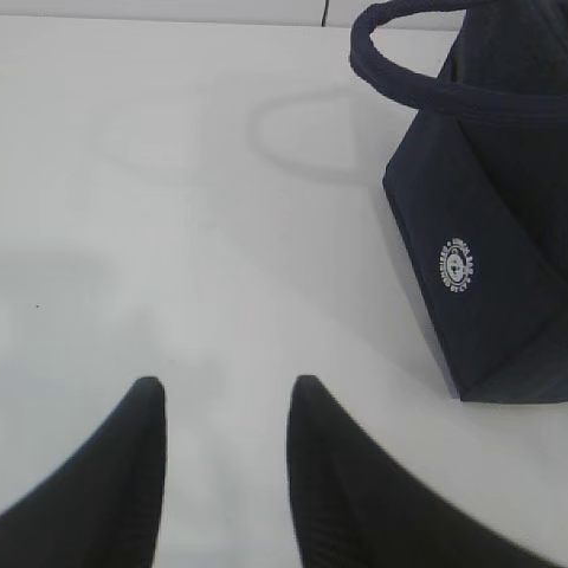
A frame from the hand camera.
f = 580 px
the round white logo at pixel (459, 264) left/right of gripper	Right
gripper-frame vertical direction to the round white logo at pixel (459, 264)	Down
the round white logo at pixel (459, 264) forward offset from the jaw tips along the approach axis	15.8 centimeters
